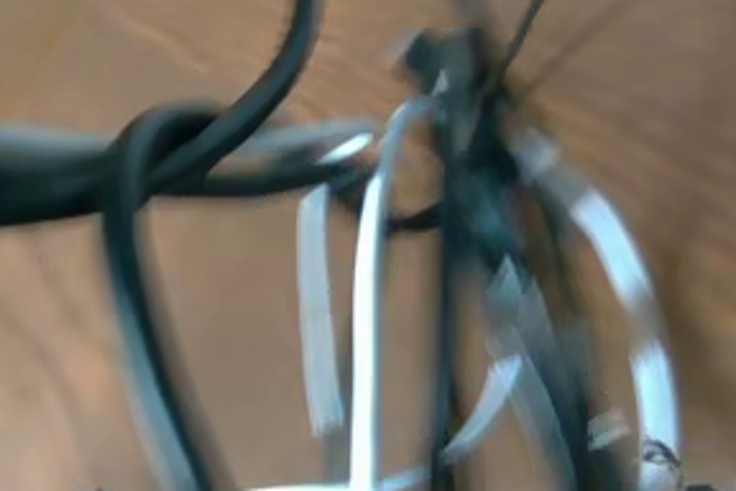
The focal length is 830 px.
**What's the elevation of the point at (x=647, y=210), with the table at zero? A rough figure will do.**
It's 0 millimetres up.

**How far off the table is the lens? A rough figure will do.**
The camera is at 301 millimetres.

